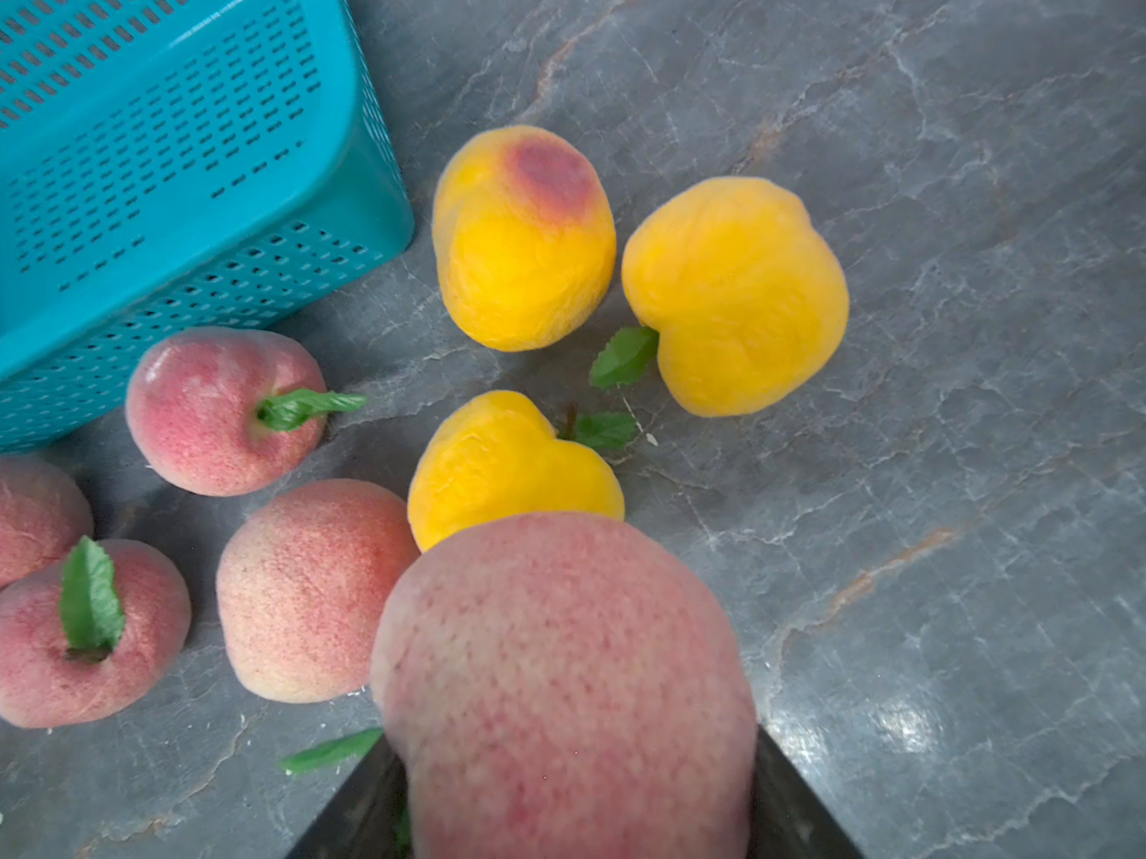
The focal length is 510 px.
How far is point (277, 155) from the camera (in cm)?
29.3
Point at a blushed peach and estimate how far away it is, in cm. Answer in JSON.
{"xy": [316, 557], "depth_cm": 19.2}
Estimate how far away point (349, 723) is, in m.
0.243
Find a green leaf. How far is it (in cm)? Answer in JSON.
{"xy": [91, 611], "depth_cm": 22.2}
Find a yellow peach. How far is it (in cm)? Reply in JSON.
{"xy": [520, 215], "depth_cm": 17.5}
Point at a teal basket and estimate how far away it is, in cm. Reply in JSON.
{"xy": [126, 171], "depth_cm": 32.0}
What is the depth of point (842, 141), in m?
0.223
